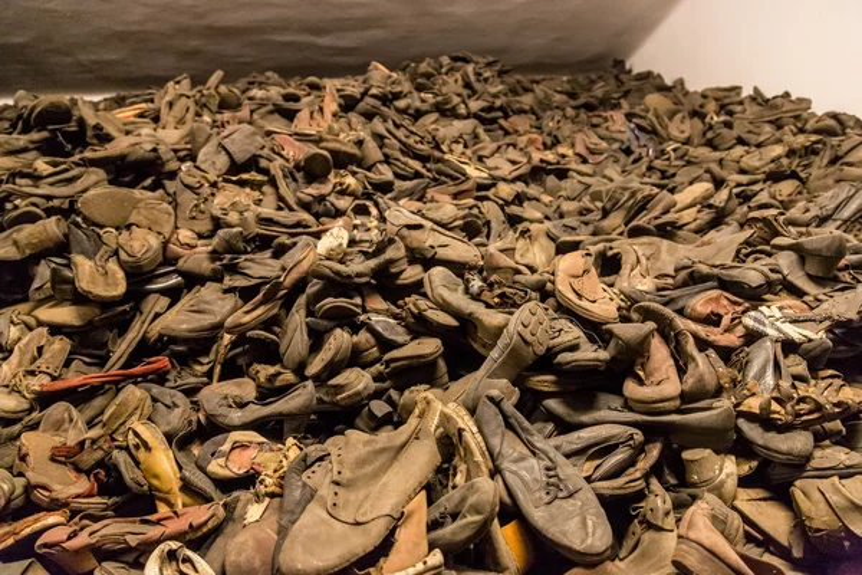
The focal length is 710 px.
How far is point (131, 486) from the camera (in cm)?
94.0
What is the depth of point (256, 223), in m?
1.255
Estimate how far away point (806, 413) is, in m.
0.984
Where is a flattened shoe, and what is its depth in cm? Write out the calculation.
Pixel: (545, 485)
Edges: (482, 400), (602, 559)
Apparent size = √((602 - 482)² + (559 - 400)²) = 199 px
True size ≈ 24.8 cm
Depth = focal length × true size / apparent size = 710 × 24.8 / 199 = 88.5 cm
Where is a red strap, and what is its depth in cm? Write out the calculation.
Pixel: (109, 375)
Edges: (39, 390), (170, 362)
Apparent size = √((170 - 39)² + (390 - 362)²) = 134 px
True size ≈ 20.7 cm
Depth = focal length × true size / apparent size = 710 × 20.7 / 134 = 109.7 cm
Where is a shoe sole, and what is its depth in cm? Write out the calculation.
Pixel: (519, 335)
Edges: (480, 380), (543, 308)
Apparent size = √((543 - 480)² + (380 - 308)²) = 96 px
True size ≈ 13.1 cm
Depth = focal length × true size / apparent size = 710 × 13.1 / 96 = 96.9 cm
